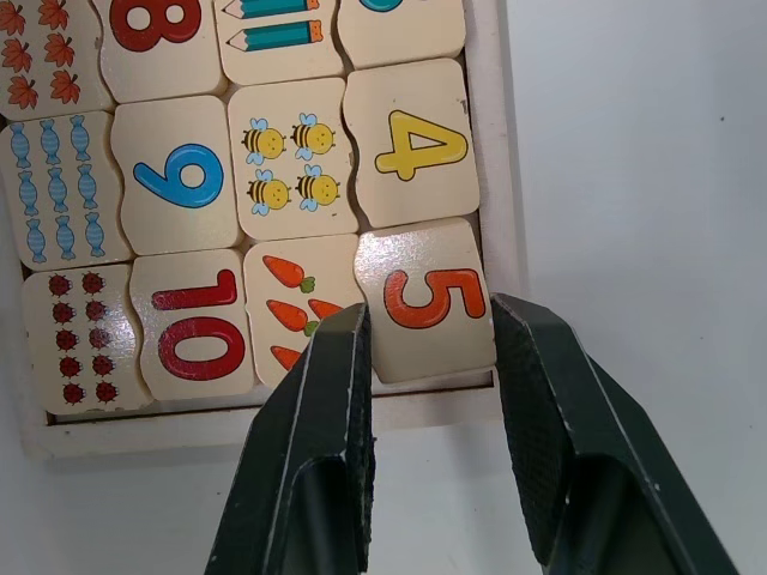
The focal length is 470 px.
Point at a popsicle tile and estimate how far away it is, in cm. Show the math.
Pixel: (171, 150)
Edge pixels: (165, 100), (184, 250)
Size in the image = √((184 − 165)² + (250 − 100)²) = 151 px
Physical size ≈ 3.5 cm
Distance from the camera = focal length × physical size ÷ size in the image = 470 × 3.5 ÷ 151 = 10.9 cm
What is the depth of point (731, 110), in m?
0.11
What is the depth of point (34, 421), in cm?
11.8
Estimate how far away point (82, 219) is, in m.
0.11
